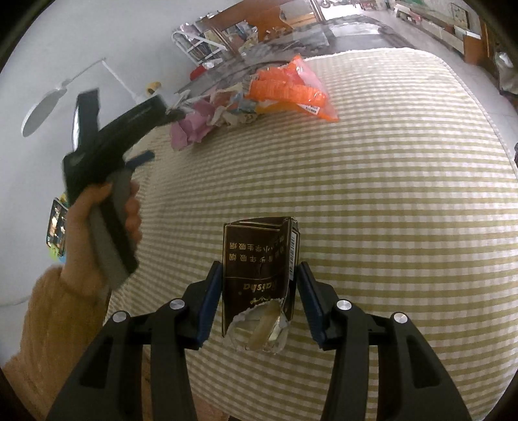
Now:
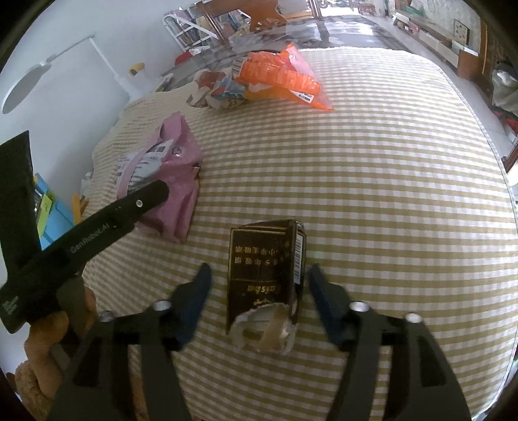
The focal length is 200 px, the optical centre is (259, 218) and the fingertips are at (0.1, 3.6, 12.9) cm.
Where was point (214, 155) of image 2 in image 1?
[231, 170]
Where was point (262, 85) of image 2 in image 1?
[270, 101]
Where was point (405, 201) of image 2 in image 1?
[414, 202]
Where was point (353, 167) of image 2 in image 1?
[364, 173]
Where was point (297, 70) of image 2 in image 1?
[303, 83]
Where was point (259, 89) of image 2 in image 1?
[268, 105]
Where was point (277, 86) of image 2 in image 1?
[284, 101]
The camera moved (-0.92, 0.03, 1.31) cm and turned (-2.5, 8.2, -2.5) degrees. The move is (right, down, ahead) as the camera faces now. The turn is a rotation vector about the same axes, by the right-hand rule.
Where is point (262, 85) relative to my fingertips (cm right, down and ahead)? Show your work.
Same point in image 1: (270, 101)
Lens distortion: too large to triangulate
Estimated depth ≈ 16.6 cm
Right of the camera ≈ 0.3 cm
Down from the camera ≈ -13.1 cm
Offset = (right, down, depth) - fingertips = (0.3, -13.1, 16.6) - (0.1, 3.6, 12.9) = (0.2, -16.7, 3.7) cm
Would the fingertips close on that exact spot? no
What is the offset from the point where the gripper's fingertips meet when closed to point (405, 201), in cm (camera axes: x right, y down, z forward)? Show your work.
Same point in image 1: (414, 202)
Lens distortion: too large to triangulate
Estimated depth ≈ 11.8 cm
Right of the camera ≈ 10.8 cm
Down from the camera ≈ -1.2 cm
Offset = (right, down, depth) - fingertips = (10.8, -1.2, 11.8) - (0.1, 3.6, 12.9) = (10.7, -4.8, -1.1) cm
Would the fingertips close on that exact spot? no
